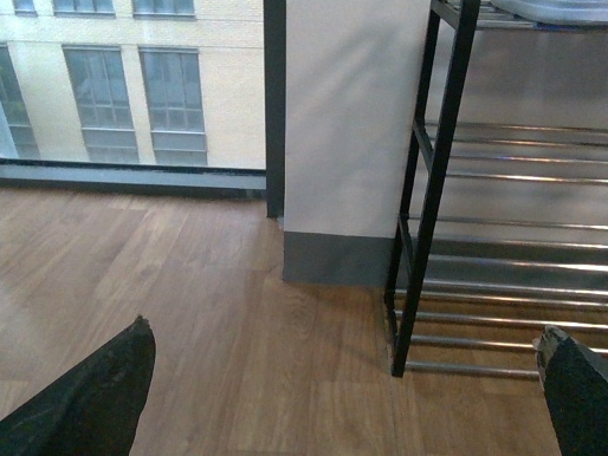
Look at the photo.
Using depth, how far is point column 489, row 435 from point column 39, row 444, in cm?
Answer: 69.5
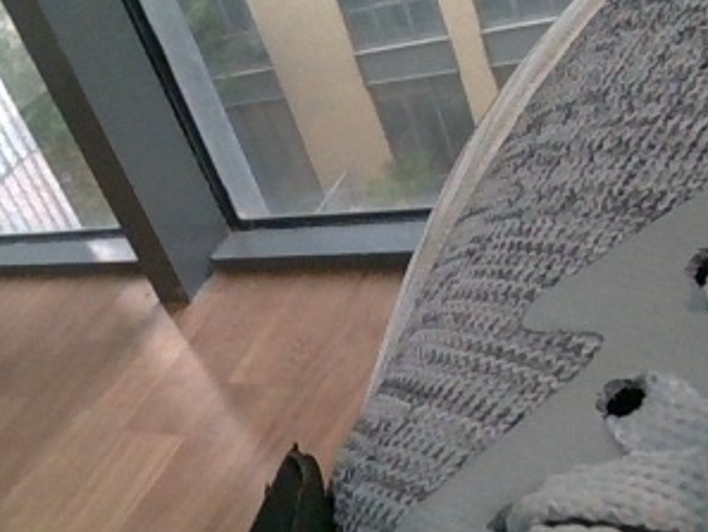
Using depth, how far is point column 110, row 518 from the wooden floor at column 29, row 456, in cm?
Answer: 22.1
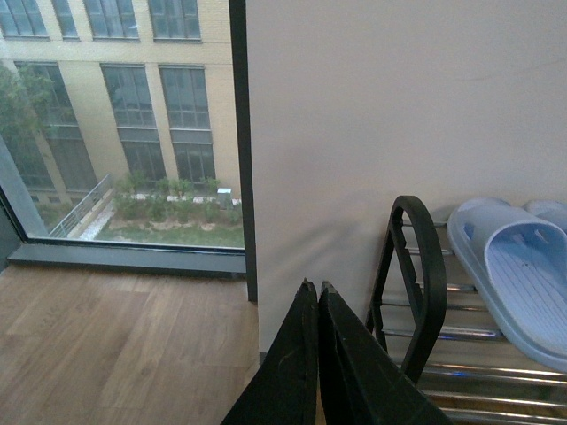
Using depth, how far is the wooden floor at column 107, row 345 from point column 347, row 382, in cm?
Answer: 99.5
